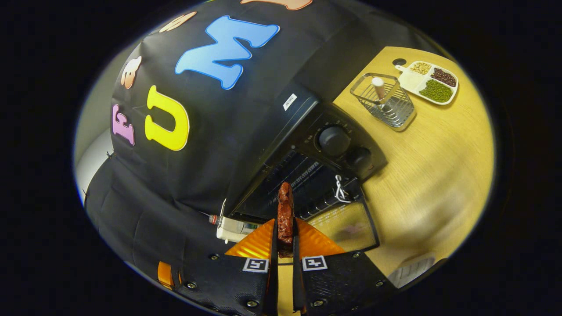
Please compute the straight-line distance between the point at x=226, y=221 and the point at x=344, y=117. I need it in meters. Digits only.
0.440
The electric oven at x=307, y=145 closer than the point at x=349, y=228? Yes or no? (Use none if it's out of view.)
Yes
I want to know how far the point at x=258, y=219 is from the point at x=178, y=229. I need it in meters. Digits only.
1.130
